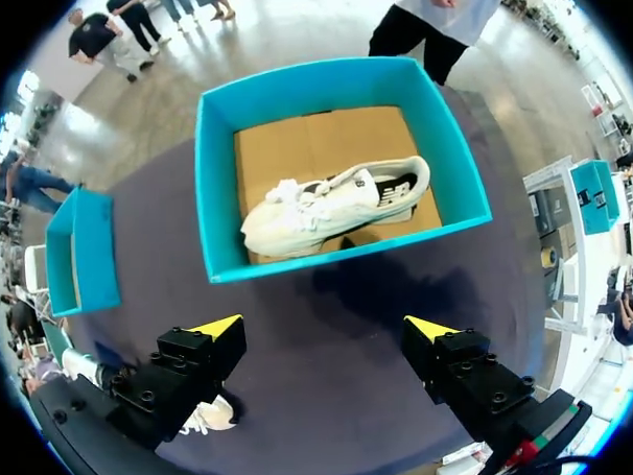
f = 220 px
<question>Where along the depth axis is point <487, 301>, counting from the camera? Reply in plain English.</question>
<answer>34.1cm from the camera.</answer>
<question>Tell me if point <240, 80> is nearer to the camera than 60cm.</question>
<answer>yep</answer>
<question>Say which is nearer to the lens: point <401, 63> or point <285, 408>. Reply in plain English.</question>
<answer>Closer: point <401, 63></answer>
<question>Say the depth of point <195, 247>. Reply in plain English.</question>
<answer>Roughly 38.4cm from the viewpoint.</answer>
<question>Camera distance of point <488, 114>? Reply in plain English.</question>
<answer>Looks like 38.6cm.</answer>
